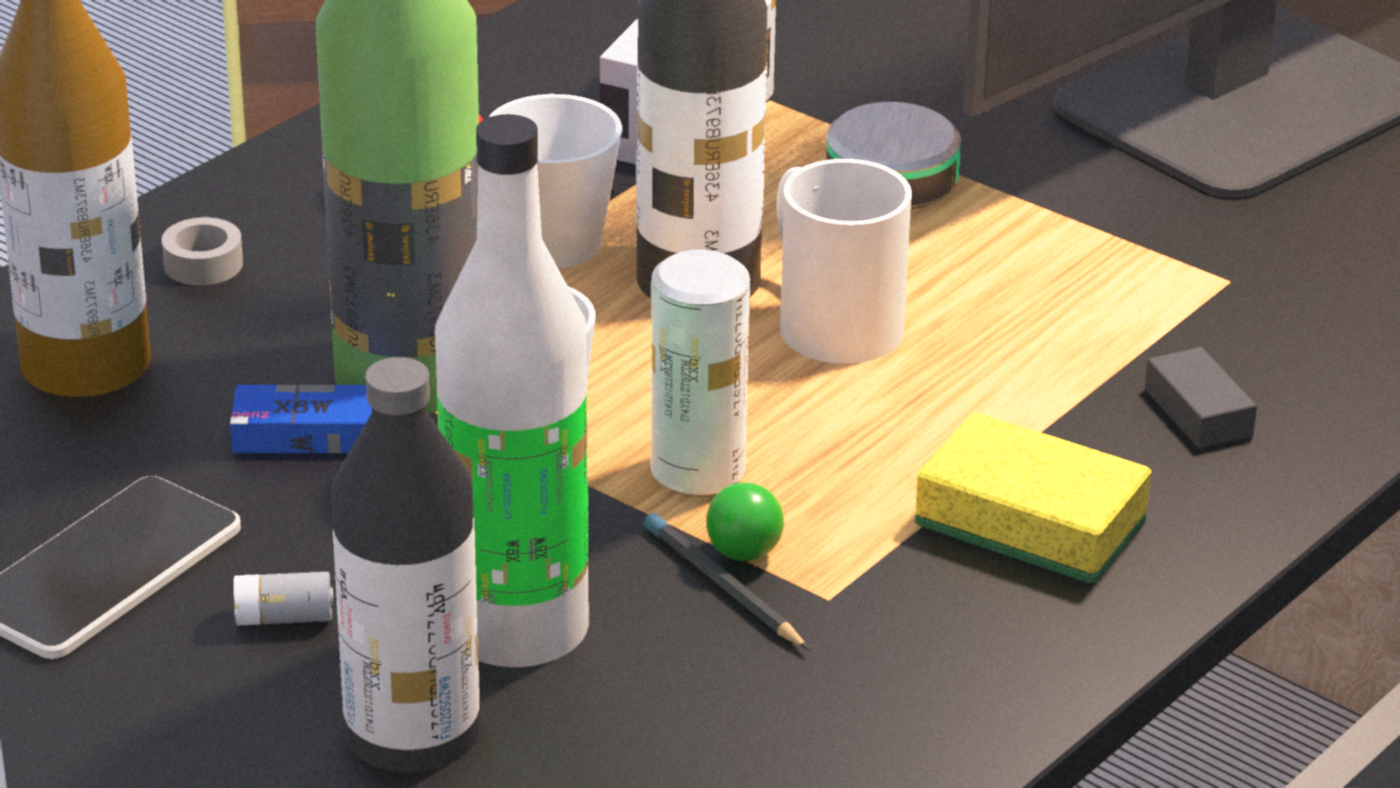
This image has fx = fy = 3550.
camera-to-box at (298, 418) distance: 2.0 m
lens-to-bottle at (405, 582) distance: 1.7 m
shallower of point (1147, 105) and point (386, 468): point (386, 468)
